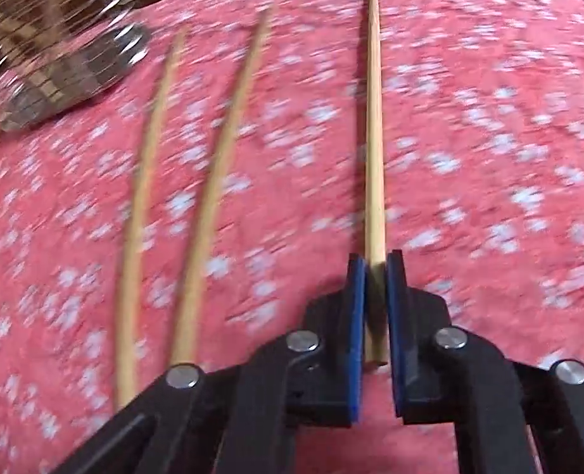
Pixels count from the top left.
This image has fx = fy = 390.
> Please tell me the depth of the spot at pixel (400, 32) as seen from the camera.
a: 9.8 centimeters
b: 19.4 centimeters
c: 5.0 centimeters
b
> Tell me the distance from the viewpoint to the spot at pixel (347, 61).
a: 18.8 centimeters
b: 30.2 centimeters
a
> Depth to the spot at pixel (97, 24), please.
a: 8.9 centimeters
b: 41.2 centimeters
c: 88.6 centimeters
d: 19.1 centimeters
d
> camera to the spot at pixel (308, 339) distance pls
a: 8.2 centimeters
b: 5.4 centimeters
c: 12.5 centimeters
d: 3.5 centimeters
a
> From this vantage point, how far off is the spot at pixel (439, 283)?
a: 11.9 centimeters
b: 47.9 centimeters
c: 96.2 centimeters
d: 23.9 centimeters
a
